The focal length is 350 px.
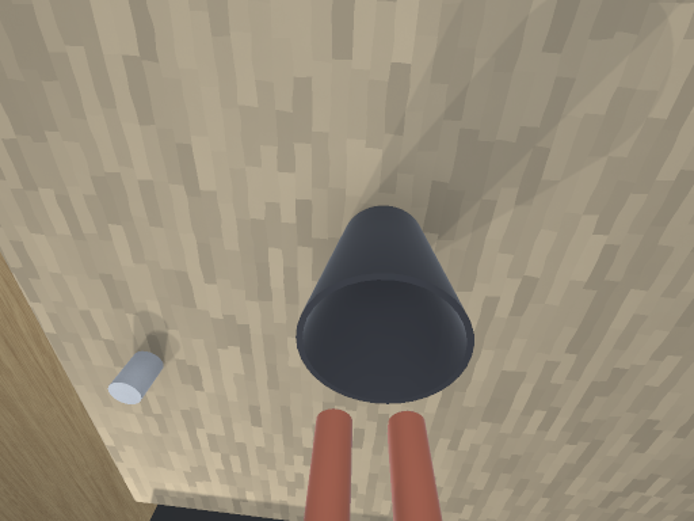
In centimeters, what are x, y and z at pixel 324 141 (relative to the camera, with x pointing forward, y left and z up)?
(20.0, 1.3, 6.8)

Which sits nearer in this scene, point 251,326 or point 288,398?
point 251,326

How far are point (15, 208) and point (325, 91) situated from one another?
0.761ft

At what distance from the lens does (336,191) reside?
8.48 inches

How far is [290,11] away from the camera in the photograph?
0.17 metres

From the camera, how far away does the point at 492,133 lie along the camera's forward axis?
19.0cm

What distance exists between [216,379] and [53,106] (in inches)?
9.24

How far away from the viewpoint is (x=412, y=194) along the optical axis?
0.21 m

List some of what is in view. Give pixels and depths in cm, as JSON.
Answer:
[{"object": "cylinder", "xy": [136, 377], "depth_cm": 28.5}, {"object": "cup", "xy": [384, 318], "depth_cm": 20.9}]

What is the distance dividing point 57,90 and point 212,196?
9.9 cm

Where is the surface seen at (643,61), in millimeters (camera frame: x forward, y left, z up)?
(168, -143, 96)

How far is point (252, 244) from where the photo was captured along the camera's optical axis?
240 millimetres

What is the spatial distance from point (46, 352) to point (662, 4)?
213.8 centimetres

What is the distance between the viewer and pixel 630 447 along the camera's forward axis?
317mm

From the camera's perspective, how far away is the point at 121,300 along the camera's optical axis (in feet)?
0.91

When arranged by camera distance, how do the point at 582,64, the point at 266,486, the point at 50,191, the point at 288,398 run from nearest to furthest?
the point at 582,64
the point at 50,191
the point at 288,398
the point at 266,486

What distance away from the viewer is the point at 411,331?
0.19 metres

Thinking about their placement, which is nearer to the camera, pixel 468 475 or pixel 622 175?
pixel 622 175
